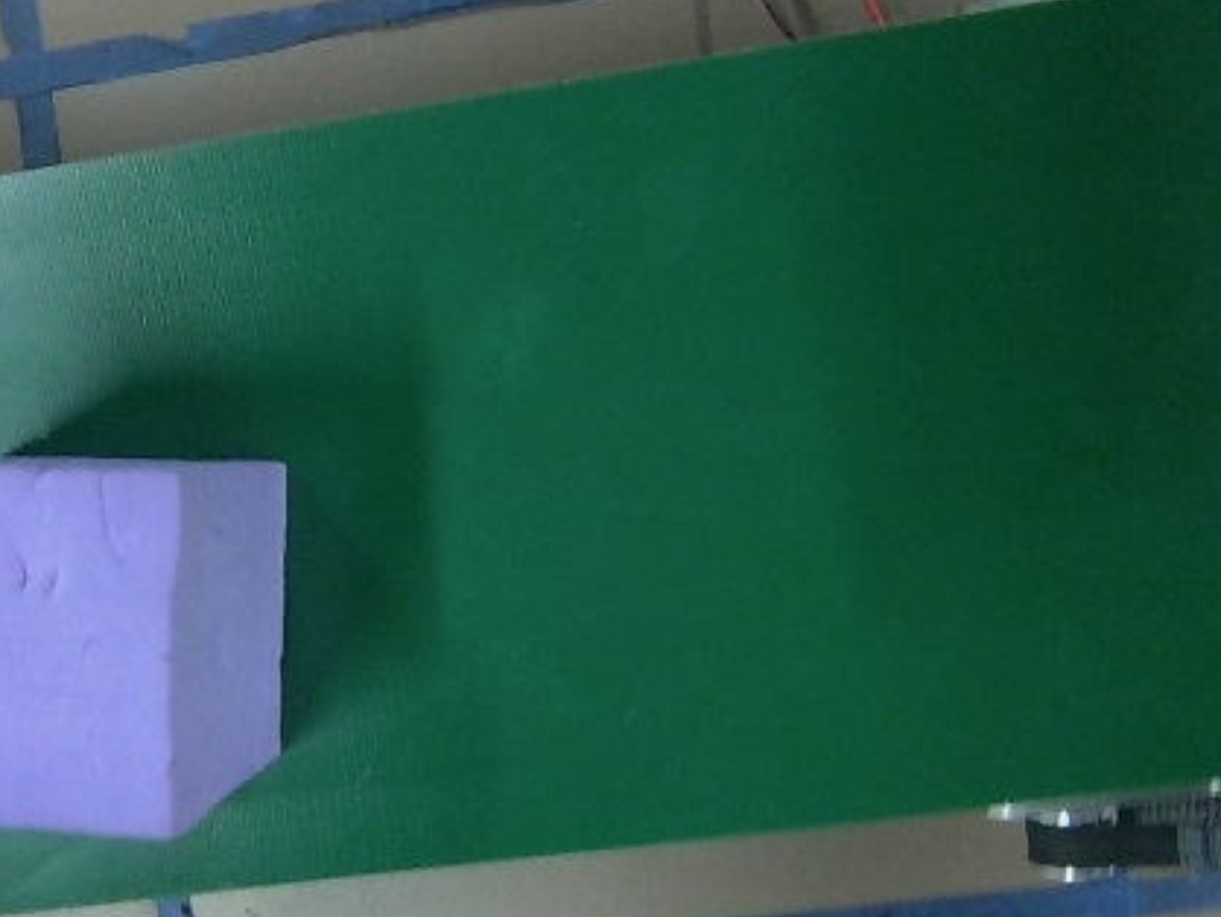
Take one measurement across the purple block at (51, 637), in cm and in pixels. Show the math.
True span ≈ 6.2 cm
Opposite edges: (51, 459), (51, 827)
Span in the image = 827 - 459 = 368 px
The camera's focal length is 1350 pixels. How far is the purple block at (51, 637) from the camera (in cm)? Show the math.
Distance = focal length × true span / span in the image = 1350 × 6.2 / 368 = 22.7 cm
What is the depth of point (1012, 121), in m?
0.25
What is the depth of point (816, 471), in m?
0.26
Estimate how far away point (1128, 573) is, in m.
0.26
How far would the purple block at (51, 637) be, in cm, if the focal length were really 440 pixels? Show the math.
Distance = focal length × true span / span in the image = 440 × 6.2 / 368 = 7.4 cm
